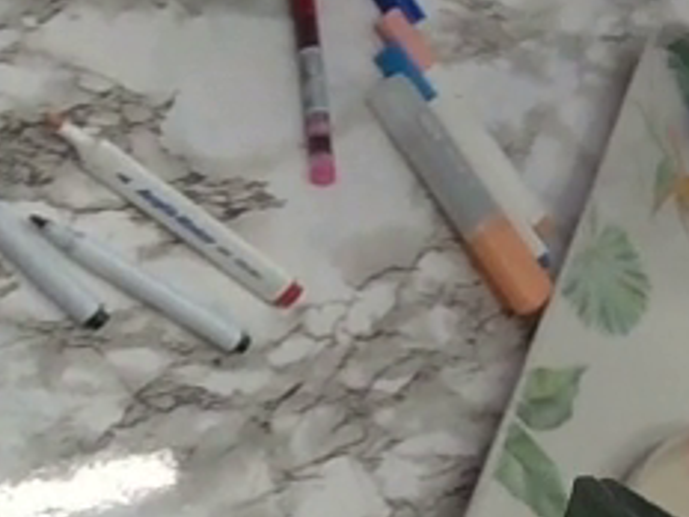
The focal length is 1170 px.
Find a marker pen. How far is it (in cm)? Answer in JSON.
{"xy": [126, 176], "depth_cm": 40.1}
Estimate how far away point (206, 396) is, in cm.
40.5
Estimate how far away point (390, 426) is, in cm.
45.4
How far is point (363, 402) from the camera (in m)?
0.449
